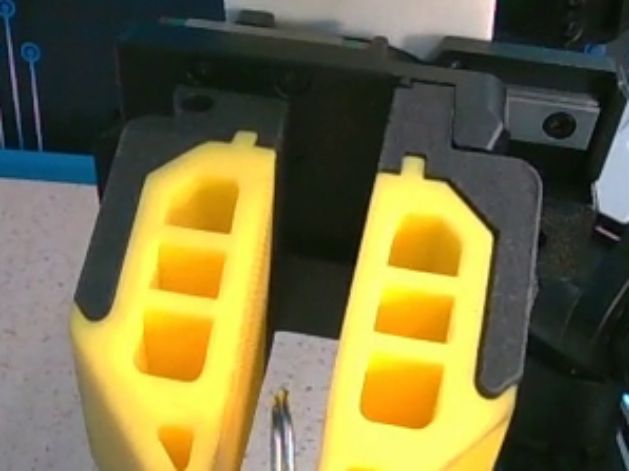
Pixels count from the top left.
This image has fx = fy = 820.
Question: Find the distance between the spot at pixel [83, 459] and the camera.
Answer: 17.4 inches

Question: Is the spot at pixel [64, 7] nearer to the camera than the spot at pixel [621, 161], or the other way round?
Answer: The spot at pixel [621, 161]

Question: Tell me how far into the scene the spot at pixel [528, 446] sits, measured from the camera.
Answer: 17.7 inches

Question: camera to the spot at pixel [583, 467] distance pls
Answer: 17.6 inches

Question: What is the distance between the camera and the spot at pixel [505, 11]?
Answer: 9.6 inches

